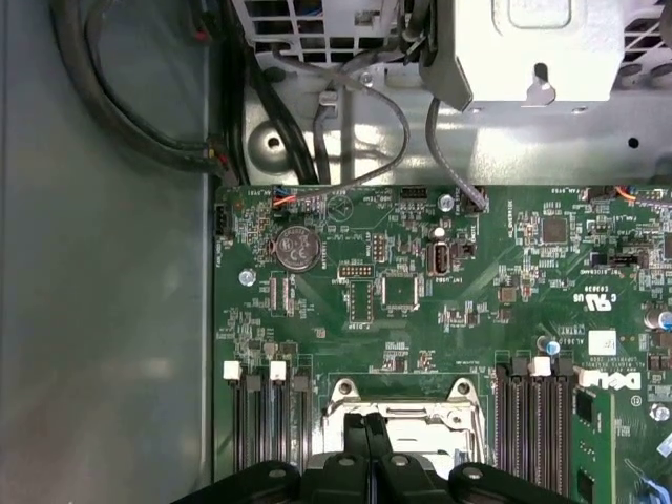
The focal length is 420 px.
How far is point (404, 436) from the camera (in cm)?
18.8
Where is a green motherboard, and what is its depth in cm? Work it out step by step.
Pixel: (376, 294)
Edges: (442, 463), (443, 187)
Apparent size = √((443 - 442)² + (463 - 187)²) = 276 px
Physical size ≈ 12.7 cm
Depth = focal length × physical size / apparent size = 420 × 12.7 / 276 = 19.3 cm
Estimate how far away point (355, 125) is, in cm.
21.3
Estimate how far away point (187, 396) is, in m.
0.17
